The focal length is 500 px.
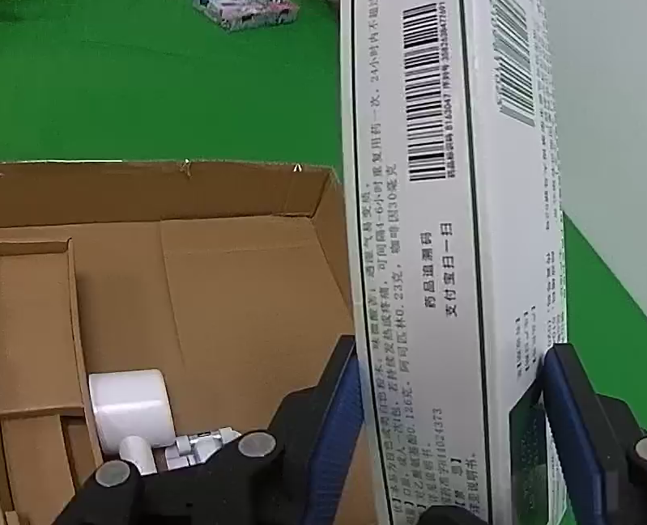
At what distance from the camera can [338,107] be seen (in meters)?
0.746

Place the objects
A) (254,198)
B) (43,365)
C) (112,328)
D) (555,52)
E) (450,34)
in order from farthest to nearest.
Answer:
(555,52) → (254,198) → (112,328) → (43,365) → (450,34)

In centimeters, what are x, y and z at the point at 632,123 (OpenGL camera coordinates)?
(44.4, 20.3, -60.4)

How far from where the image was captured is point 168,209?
0.470 m

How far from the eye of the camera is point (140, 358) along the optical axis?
378mm

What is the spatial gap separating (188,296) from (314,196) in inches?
6.84

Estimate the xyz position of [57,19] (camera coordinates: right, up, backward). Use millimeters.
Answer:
(-484, 381, -691)

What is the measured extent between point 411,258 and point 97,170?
390 millimetres

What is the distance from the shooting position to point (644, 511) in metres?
0.059

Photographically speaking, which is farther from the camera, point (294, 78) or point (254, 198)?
point (294, 78)

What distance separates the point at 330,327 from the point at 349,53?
0.360 metres

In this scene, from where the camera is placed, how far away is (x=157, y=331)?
399 mm

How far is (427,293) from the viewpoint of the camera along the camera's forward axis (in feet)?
0.325

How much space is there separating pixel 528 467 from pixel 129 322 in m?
0.363

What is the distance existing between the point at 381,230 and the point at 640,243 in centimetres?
67.6

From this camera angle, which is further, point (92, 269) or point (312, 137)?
point (312, 137)

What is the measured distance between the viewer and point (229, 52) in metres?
0.762

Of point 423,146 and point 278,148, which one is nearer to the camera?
point 423,146

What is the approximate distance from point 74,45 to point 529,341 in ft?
2.573

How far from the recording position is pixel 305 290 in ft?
1.542

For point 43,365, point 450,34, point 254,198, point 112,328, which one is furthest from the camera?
point 254,198

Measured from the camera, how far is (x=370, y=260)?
0.355 ft

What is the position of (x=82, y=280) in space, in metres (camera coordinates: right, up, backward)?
(-0.217, -0.019, -0.407)
